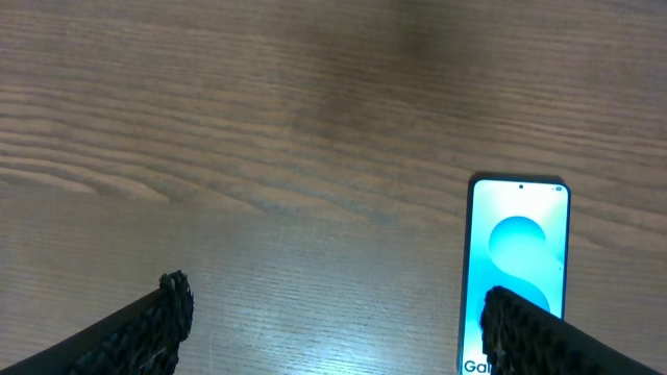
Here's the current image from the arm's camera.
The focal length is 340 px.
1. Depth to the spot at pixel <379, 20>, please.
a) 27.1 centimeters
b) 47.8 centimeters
a
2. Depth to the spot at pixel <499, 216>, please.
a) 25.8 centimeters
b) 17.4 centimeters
a
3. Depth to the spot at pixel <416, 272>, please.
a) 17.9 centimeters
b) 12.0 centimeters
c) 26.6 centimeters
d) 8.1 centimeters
c
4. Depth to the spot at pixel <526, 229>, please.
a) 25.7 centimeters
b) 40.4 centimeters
a
